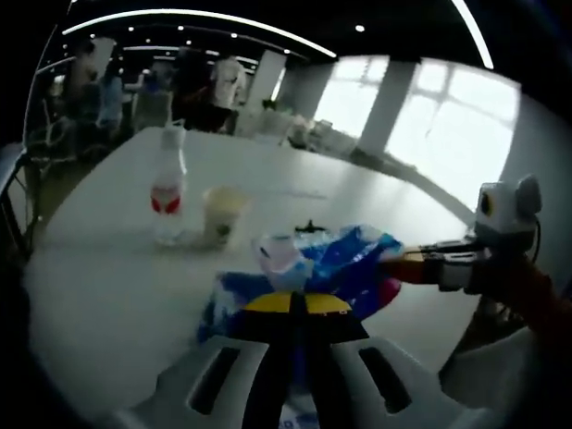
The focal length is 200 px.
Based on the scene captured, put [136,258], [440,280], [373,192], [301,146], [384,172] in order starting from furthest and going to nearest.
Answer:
[301,146]
[384,172]
[373,192]
[136,258]
[440,280]

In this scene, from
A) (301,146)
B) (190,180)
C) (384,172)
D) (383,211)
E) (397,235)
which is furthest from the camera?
(301,146)

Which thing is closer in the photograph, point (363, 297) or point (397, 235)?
point (363, 297)

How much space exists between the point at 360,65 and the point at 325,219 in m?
3.889

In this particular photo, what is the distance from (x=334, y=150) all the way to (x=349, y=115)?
3.771 feet

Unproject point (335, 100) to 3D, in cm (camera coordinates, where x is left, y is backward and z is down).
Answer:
(-98.6, -341.6, -232.0)

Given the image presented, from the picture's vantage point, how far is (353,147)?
94.07 inches

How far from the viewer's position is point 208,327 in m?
0.178

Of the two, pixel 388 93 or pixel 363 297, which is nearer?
pixel 363 297

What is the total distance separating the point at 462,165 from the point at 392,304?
2217 mm

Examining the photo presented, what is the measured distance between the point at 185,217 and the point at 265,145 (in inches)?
29.63

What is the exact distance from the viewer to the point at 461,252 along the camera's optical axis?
0.139 meters

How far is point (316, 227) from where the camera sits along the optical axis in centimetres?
41.9

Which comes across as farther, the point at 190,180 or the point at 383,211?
the point at 383,211

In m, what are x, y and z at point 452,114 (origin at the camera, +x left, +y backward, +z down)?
(-1.985, -1.481, -1.195)

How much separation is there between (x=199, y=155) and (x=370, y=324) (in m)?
0.666

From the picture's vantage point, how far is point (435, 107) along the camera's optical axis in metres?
1.678

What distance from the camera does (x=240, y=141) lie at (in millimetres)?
912

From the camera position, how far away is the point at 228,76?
1.951 meters

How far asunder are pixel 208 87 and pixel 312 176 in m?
2.164

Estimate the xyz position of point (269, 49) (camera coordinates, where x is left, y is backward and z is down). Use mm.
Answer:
(501, -3847, -4375)

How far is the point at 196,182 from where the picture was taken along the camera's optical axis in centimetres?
45.3

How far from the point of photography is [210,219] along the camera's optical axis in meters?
0.266
